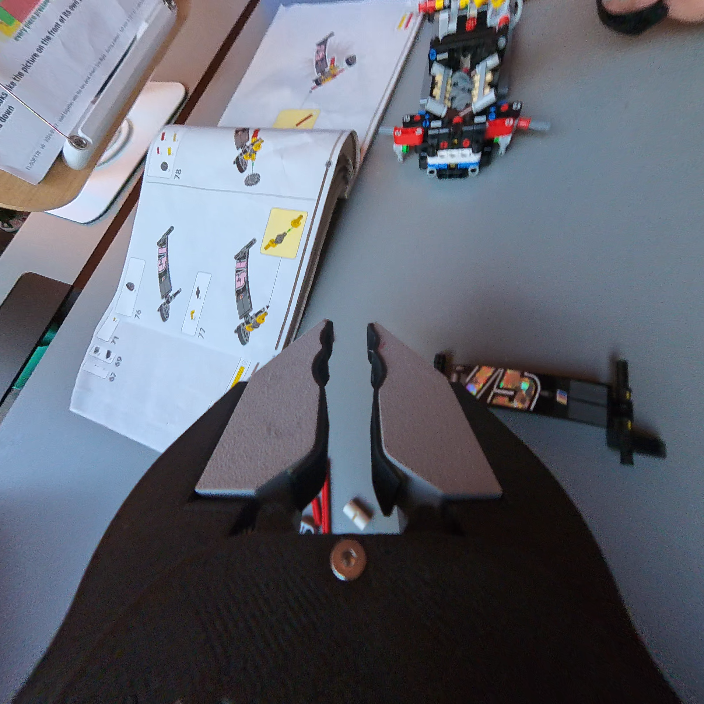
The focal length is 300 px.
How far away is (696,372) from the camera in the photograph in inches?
6.50

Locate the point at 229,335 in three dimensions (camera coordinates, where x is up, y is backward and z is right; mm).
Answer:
(14, -238, -98)

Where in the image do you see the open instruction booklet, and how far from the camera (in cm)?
(212, 266), 25.2 cm

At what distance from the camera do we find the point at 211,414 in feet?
0.272

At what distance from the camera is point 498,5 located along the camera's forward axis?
22.6 cm

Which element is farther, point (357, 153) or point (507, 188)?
point (357, 153)

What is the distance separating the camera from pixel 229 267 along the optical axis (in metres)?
0.246

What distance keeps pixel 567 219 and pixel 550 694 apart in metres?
0.254

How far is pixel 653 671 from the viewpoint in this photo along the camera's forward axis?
0.139 feet

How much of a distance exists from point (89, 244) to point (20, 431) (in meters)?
0.206

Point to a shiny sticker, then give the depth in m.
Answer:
[533, 389], 0.165 m

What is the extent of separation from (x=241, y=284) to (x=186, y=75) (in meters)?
0.380

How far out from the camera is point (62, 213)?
0.365 metres

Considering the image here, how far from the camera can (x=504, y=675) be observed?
0.039m

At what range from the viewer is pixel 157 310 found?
0.268 metres

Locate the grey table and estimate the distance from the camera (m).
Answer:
(495,247), 0.217 m

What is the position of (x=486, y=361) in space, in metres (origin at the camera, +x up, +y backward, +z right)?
(-0.006, -0.195, 0.088)

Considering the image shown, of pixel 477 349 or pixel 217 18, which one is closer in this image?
pixel 477 349

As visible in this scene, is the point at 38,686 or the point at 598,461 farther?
the point at 598,461

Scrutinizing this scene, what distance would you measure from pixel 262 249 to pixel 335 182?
0.080 m
